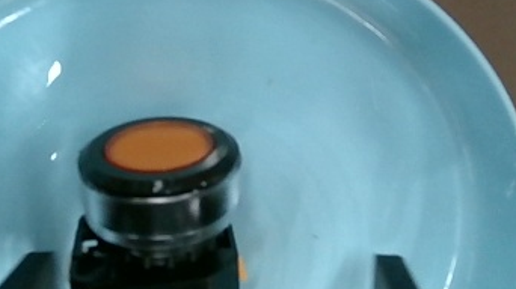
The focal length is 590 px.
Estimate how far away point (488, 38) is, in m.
0.156
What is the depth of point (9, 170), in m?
0.136
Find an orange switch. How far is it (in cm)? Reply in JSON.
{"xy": [159, 202], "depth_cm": 10.8}
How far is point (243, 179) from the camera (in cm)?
15.2
